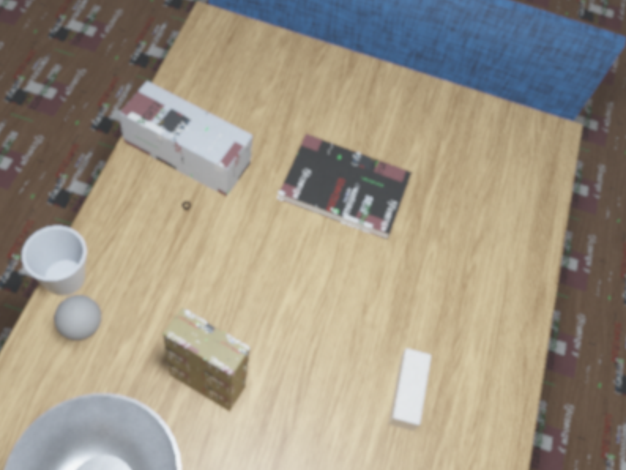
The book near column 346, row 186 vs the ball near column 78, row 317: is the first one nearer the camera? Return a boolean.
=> false
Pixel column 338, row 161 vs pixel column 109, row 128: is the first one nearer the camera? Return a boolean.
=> true
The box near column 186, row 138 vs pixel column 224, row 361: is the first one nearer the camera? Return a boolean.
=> false
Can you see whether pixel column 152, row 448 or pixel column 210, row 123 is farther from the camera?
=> pixel column 210, row 123
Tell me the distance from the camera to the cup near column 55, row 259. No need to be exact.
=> about 42 inches
